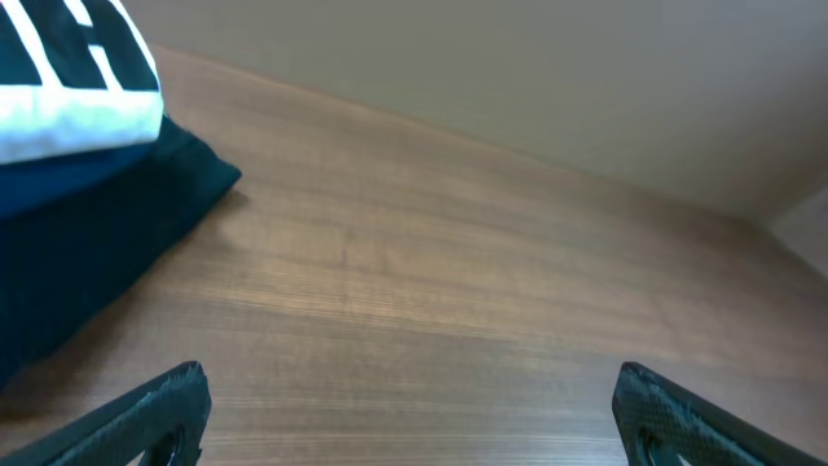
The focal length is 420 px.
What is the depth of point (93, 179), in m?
0.234
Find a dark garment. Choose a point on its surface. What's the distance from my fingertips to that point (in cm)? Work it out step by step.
Where the fingertips would meet: at (410, 383), depth ~ 9.5 cm
Dark garment: at (84, 244), depth ~ 22.3 cm
Ahead = object depth - fingertip depth = 22.3 - 9.5 = 12.8 cm
Right of the fingertips ~ -17.6 cm
Down from the fingertips ~ -2.9 cm
Total distance = sqrt(ahead**2 + right**2 + down**2) = sqrt(12.8**2 + (-17.6)**2 + (-2.9)**2) = 22.0 cm
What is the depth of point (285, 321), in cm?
28.6
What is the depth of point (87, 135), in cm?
19.8
